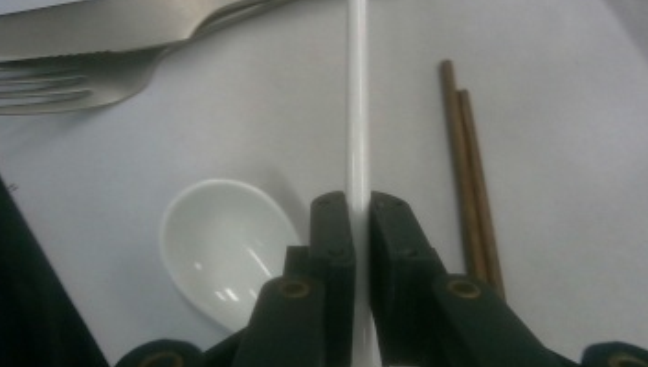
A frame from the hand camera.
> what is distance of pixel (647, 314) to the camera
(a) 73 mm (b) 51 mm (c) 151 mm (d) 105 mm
(c)
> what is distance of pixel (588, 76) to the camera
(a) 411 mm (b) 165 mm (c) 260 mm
(b)
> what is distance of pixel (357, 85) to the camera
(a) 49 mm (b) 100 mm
(b)
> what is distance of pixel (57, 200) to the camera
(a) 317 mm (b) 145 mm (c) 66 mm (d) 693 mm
(b)
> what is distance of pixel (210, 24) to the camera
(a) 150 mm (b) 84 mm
(a)
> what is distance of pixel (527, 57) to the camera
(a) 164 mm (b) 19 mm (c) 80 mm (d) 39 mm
(a)
